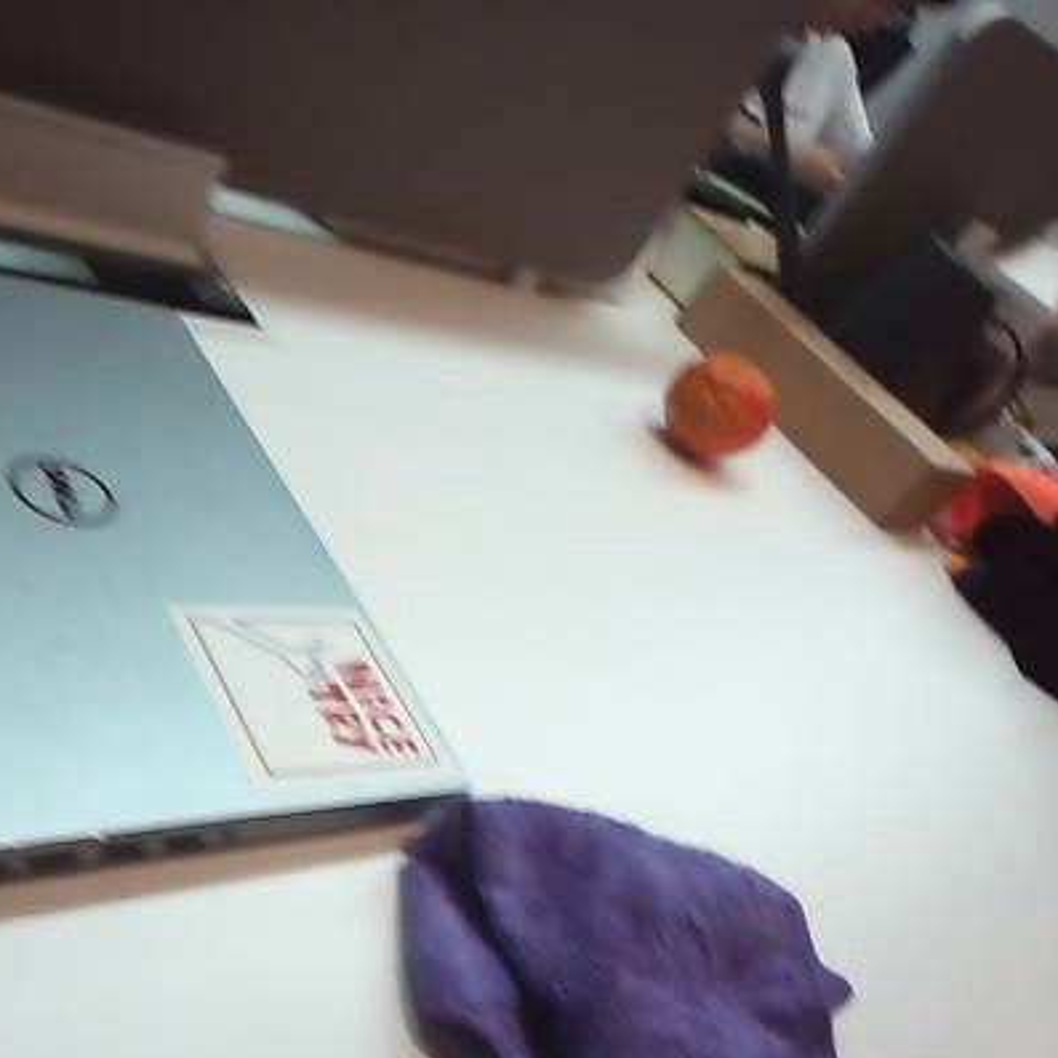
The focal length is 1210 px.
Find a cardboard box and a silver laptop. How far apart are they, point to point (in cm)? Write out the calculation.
Cardboard box: at (862, 438), depth ≈ 101.2 cm
Silver laptop: at (62, 638), depth ≈ 41.3 cm
Gap in the image plane ≈ 51.9 cm
Depth gap = 101.2 - 41.3 = 59.9 cm
Straight-line distance = sqrt(gap in the image plane^2 + depth gap^2) = sqrt(51.9^2 + 59.9^2) = 79.3 cm
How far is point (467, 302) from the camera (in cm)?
92.1
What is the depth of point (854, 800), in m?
0.63
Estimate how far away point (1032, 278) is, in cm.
120.3
